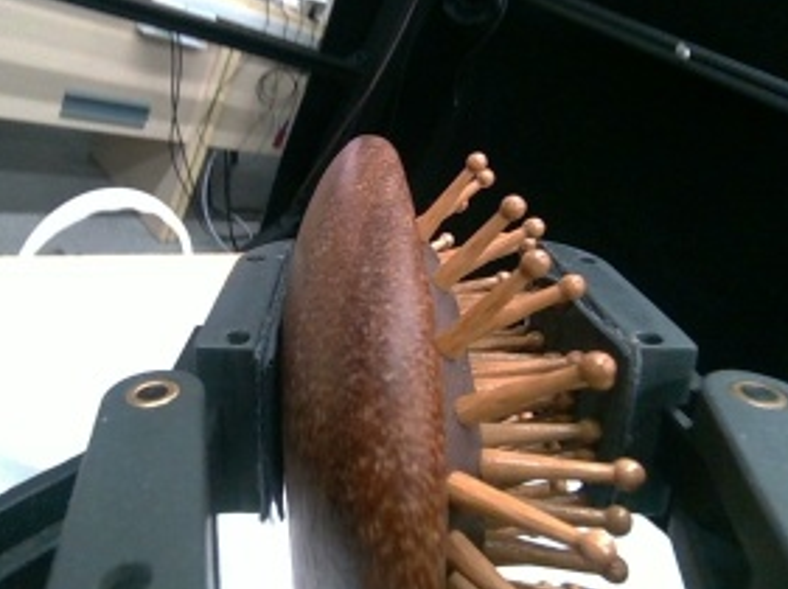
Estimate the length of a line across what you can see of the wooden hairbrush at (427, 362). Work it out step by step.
Actual span ≈ 4.4 cm
Edges: (285, 366), (613, 359)
Span in pixels = sqrt((613 - 285)^2 + (366 - 359)^2) = 328 px
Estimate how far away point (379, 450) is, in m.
0.065
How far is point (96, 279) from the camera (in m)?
0.487
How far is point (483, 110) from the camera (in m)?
1.491
